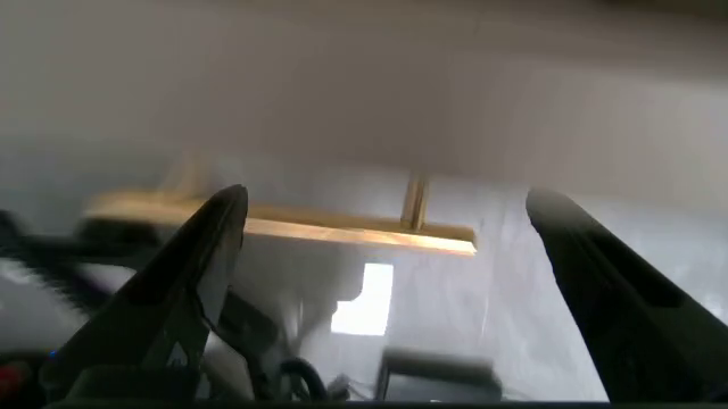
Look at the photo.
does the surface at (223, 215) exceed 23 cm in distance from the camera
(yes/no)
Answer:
no
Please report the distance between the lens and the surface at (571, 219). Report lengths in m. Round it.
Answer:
Roughly 0.10 m from the viewpoint.
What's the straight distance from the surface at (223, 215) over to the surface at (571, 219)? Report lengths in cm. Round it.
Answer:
Estimated: 10 cm.
